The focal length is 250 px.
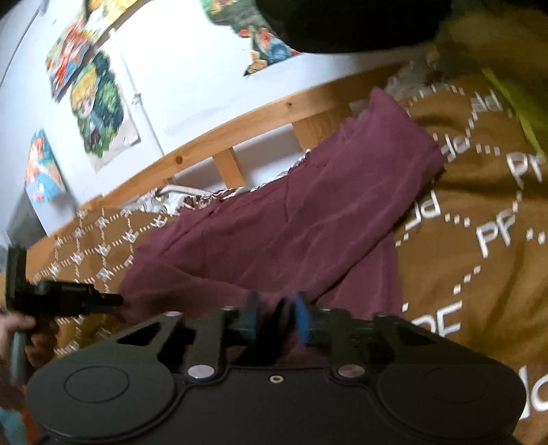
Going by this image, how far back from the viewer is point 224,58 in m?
0.479

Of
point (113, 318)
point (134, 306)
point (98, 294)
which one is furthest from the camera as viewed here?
point (113, 318)

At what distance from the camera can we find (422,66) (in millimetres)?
255

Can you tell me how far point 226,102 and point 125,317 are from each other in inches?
19.25

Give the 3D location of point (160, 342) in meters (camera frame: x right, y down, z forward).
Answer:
(-0.036, 0.033, 0.067)

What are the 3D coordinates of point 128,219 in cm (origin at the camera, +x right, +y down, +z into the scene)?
(-34.2, -3.7, 51.6)

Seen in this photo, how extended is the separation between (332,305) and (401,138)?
0.499 feet

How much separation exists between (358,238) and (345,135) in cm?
16.8

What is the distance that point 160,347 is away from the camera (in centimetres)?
6.5

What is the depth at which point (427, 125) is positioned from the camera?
19.8 cm

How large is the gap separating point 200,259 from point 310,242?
0.160 meters

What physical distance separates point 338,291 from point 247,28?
574mm

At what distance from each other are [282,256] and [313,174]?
0.346ft

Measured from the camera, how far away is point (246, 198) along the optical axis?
37.7cm

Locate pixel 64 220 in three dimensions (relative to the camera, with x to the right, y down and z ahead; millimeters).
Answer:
(-971, -69, 866)

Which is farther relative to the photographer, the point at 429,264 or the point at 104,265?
the point at 104,265

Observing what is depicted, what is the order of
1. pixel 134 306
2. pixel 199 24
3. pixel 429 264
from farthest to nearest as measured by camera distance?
pixel 199 24 → pixel 134 306 → pixel 429 264

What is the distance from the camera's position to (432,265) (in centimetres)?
14.3

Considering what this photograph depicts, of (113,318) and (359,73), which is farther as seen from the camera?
(359,73)

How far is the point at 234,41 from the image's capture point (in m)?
0.454

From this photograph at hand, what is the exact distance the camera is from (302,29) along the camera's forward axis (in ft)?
0.695

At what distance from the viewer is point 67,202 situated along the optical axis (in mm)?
806

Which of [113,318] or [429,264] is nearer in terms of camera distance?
[429,264]
